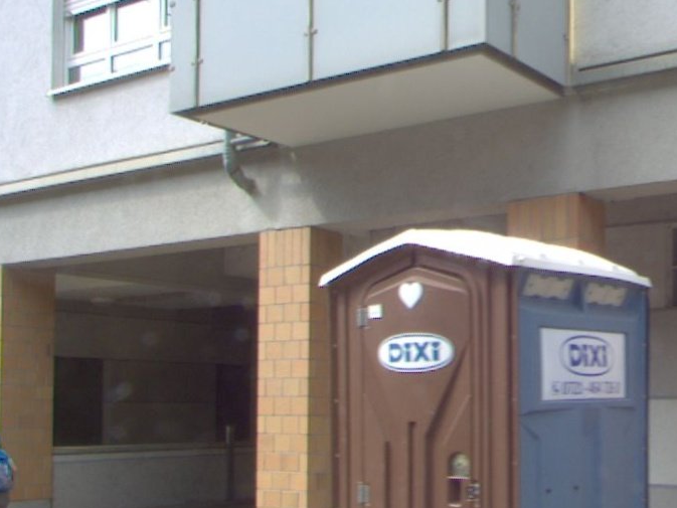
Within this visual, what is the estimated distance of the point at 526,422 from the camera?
406cm

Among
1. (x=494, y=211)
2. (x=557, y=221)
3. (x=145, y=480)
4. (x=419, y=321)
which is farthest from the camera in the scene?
(x=145, y=480)

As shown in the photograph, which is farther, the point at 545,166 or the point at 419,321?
the point at 545,166

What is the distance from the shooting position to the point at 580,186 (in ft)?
22.2

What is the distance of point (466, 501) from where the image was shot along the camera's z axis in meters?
4.14

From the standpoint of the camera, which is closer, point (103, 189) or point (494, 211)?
point (494, 211)

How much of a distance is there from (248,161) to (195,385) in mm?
10388

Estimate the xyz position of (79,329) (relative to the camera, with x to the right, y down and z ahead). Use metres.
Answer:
(-4.07, 1.23, 17.41)

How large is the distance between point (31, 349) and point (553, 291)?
28.1 feet

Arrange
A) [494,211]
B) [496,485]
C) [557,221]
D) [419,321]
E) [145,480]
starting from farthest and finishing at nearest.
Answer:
1. [145,480]
2. [494,211]
3. [557,221]
4. [419,321]
5. [496,485]

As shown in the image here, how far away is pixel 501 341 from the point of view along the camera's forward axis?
410 cm

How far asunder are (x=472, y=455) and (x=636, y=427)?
1025 millimetres

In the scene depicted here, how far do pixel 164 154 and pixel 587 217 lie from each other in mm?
4413

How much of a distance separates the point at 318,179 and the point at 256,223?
2.50ft

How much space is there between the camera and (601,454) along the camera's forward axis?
4.37 m

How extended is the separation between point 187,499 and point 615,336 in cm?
937

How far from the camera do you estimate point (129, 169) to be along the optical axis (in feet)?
33.2

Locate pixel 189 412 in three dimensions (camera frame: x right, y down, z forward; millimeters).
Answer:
(-2623, 2782, 18793)

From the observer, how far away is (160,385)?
60.2ft

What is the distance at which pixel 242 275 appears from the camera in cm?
1374

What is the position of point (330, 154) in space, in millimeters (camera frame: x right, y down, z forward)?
(-29, -780, 8498)

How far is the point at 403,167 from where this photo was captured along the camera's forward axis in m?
7.91

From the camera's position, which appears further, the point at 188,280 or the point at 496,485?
the point at 188,280
